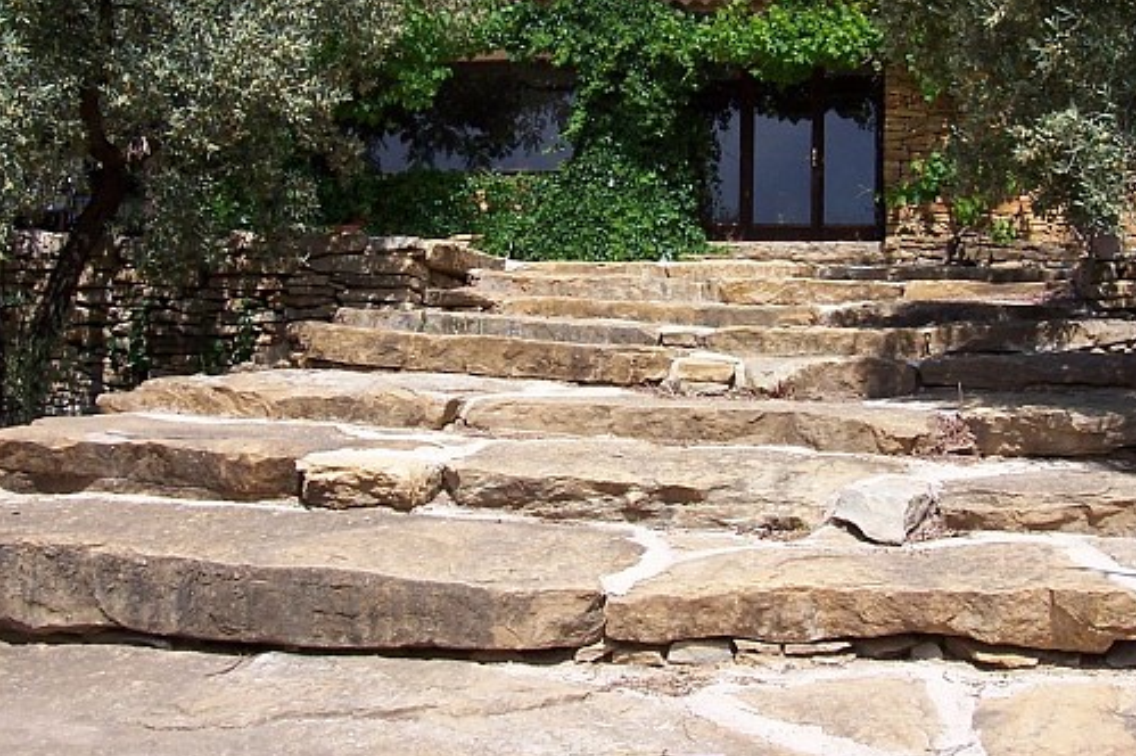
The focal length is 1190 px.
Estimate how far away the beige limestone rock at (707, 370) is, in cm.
592.6
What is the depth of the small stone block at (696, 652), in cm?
296.9
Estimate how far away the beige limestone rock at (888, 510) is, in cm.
365.4
